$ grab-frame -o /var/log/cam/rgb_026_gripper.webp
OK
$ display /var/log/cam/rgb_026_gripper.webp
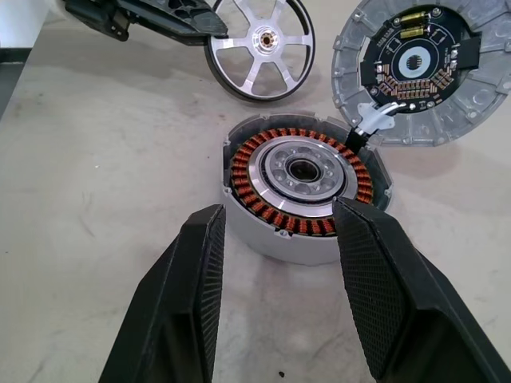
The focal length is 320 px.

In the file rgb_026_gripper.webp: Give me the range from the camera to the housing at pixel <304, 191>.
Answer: 0.166 m
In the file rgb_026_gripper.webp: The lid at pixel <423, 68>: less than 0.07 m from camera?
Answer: nope
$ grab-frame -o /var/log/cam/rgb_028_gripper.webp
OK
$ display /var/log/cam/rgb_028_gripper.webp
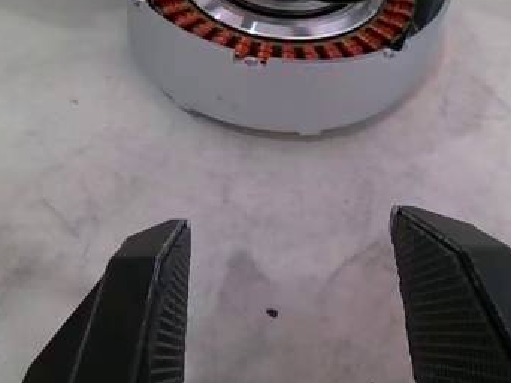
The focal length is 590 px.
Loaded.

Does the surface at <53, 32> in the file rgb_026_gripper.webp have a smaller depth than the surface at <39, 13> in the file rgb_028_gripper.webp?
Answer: nope
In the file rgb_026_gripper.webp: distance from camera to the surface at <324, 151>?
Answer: 0.184 m
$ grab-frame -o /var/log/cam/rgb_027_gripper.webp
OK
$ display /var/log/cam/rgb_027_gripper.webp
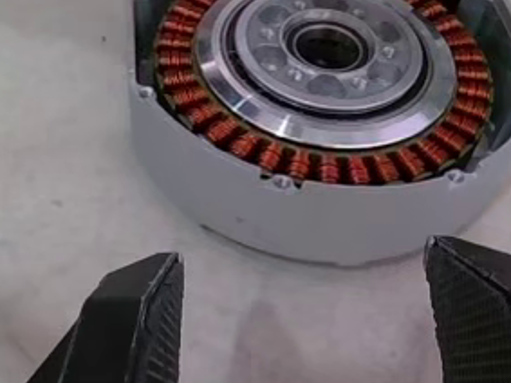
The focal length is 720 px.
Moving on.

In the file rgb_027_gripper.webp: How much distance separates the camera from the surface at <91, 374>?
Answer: 0.072 m
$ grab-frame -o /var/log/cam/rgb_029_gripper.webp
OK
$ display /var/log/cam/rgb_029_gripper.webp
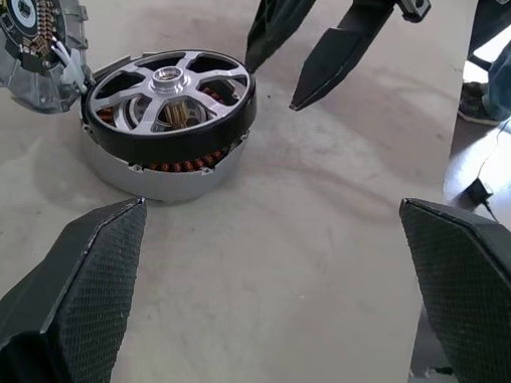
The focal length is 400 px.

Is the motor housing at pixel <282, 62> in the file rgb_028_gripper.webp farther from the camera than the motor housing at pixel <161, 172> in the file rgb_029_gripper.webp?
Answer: nope
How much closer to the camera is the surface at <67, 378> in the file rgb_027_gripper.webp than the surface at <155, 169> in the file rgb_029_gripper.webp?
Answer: 0.118 m
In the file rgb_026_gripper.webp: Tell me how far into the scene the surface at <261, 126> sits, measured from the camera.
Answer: 0.197 m
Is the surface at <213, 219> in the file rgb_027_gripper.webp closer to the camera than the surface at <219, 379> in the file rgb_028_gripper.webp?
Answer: nope
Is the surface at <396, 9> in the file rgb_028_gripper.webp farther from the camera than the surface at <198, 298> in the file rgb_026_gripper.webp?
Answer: yep
